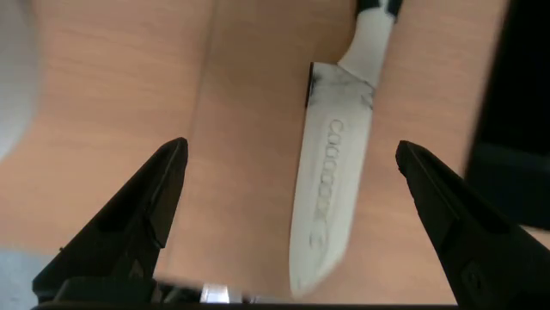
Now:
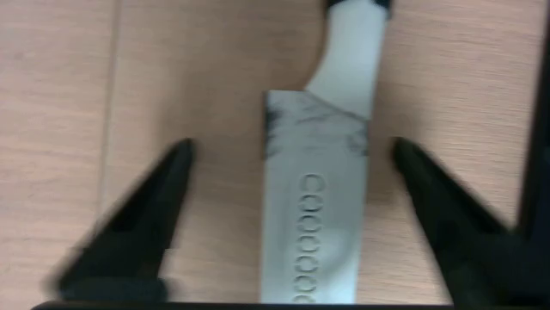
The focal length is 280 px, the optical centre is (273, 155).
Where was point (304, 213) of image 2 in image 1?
[329, 145]
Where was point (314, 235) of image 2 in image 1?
[334, 160]
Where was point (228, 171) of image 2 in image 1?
[281, 114]
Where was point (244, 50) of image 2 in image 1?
[299, 34]
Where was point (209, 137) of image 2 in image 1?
[271, 90]
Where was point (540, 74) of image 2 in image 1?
[491, 68]
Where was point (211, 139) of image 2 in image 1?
[272, 92]
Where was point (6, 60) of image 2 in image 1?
[138, 26]
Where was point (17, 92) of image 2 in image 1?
[143, 48]
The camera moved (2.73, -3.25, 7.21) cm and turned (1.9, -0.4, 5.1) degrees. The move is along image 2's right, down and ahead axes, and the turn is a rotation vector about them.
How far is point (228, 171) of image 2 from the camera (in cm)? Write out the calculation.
In image 1: (281, 114)
Lens distortion: small
Corrected for the turn = (281, 114) rotated by (-1.9, 0.4, -5.1) degrees = (280, 123)
Shift in x = 280 - 228 = 52 px
Pixels from centre = 280 - 273 = 7 px
Depth = (focal length * move right - pixels from centre * move ahead) / shift = (280 * 2.73 - 7 * 7.21) / 52 = (764.4 - 50.47) / 52 = 713.93 / 52 = 13.7 cm
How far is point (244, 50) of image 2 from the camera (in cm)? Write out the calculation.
In image 1: (299, 34)
Lens distortion: small
Corrected for the turn = (299, 34) rotated by (-1.9, 0.4, -5.1) degrees = (290, 43)
Shift in x = 290 - 244 = 46 px
Pixels from centre = 290 - 273 = 17 px
Depth = (focal length * move right - pixels from centre * move ahead) / shift = (280 * 2.73 - 17 * 7.21) / 46 = (764.4 - 122.57) / 46 = 641.83 / 46 = 14.0 cm
